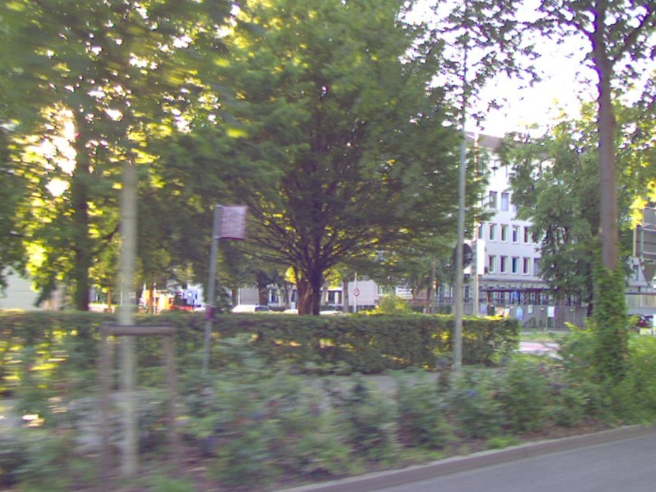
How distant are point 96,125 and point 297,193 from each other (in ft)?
40.5

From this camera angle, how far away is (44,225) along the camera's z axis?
12463 mm

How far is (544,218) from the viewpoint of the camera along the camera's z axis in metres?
64.3

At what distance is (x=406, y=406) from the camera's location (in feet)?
26.9

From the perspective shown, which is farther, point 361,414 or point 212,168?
point 212,168

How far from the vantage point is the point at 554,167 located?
72.5m

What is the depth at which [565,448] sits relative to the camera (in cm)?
901

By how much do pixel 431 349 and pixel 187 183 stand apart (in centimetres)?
749

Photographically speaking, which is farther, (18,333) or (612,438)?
(18,333)

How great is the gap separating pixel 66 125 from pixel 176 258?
8983 millimetres

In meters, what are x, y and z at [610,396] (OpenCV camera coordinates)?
(3.87, 2.03, 11.18)

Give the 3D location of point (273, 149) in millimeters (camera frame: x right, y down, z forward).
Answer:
(-1135, -1851, 15554)

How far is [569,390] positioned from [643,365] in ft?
7.87

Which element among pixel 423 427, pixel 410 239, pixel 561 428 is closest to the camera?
pixel 423 427

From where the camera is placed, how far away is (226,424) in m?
7.21

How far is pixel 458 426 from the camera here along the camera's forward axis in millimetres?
9098

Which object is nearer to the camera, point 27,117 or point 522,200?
point 27,117

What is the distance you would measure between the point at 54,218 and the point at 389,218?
8429 millimetres

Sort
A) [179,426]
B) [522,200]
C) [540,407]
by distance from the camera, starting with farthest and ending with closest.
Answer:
[522,200], [540,407], [179,426]

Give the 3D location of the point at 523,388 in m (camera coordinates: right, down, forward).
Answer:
(2.29, 1.64, 9.47)

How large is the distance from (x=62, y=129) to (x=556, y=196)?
61.1 metres

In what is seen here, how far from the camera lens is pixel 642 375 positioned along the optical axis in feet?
39.5

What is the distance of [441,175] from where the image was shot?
20.3 metres
